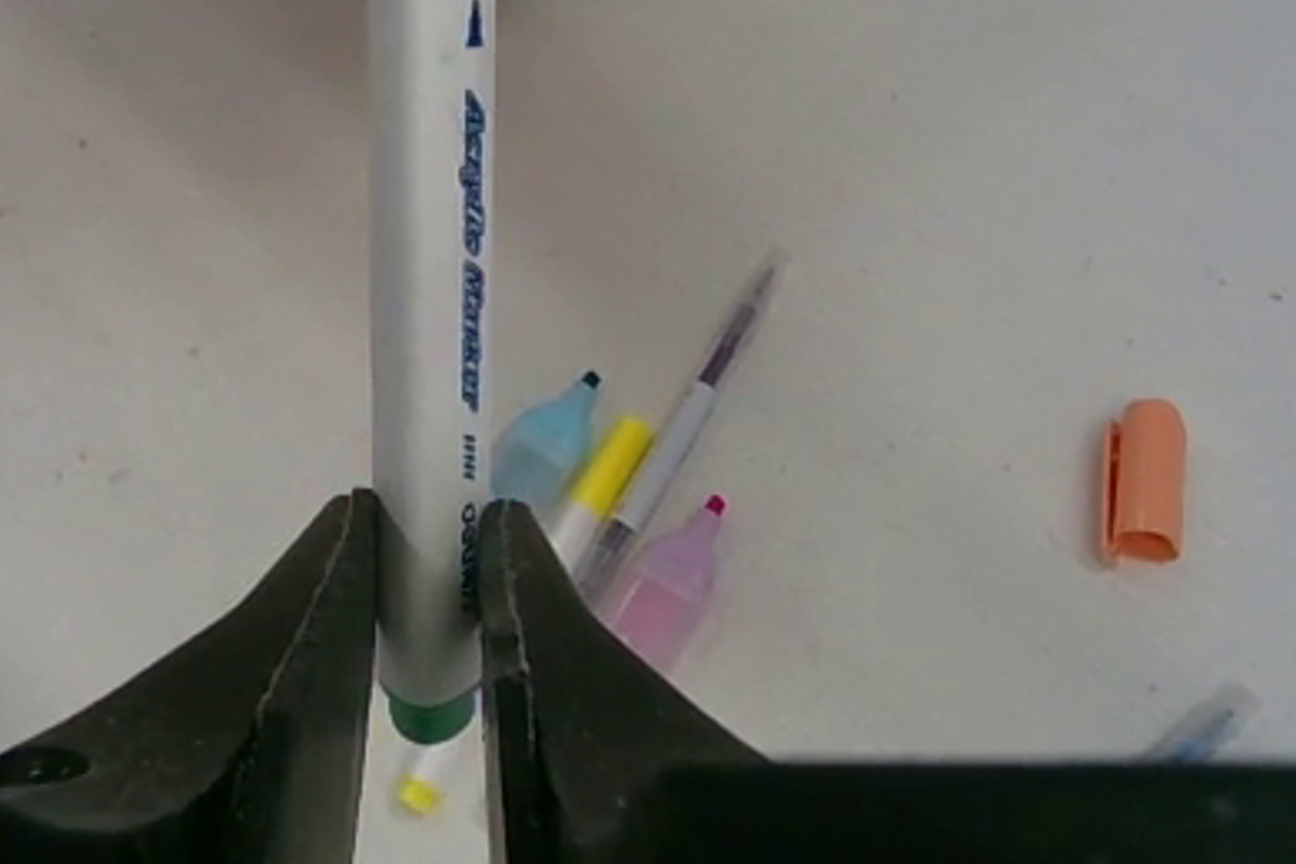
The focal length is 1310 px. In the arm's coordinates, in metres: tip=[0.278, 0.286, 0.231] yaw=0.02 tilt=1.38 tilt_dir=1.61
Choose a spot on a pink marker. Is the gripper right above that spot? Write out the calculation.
Pink marker: at (659, 603)
Spot straight below the gripper: (430, 533)
Gap right in the image ≈ 0.030 m
Gap up in the image ≈ 0.058 m (measured in the arm's xy plane; from this camera angle, the point appears below the landing spot)
Image right, in the arm's axes = (cos(yaw), sin(yaw)) = (cos(0.02), sin(0.02)) = (1.000, 0.020)
Image up, in the arm's axes = (-sin(yaw), cos(yaw)) = (-0.020, 1.000)
Move = gap right · image right + gap up · image up = 0.030 · (1.000, 0.020) + 0.058 · (-0.020, 1.000) = (0.029, 0.059) m
Target = tip + move = (0.278, 0.286) + (0.029, 0.059) = (0.307, 0.345) m
Length of the move = √(0.029² + 0.059²) = 0.066 m
Lined up (within 0.02 m)? 0.066 ≥ 0.02, so no
